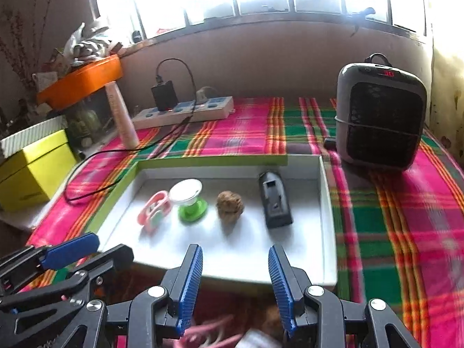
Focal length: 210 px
If the photo were rotated 180 degrees, which side would the pink clip end up on, left or right?
right
If you packed items into a bag while scanning the picture left to right, would the brown walnut go in after the pink clip?
yes
If objects were handed over in order from the top of the image to the bottom, which of the brown walnut or the grey heater would be handed over first?
the grey heater
Starting at the black block located at (274, 203) in the picture, which horizontal direction leads toward the grey heater, right or left?
right
If the image were rotated 90 degrees clockwise, would the black block located at (274, 203) be below or above the grey heater?
above
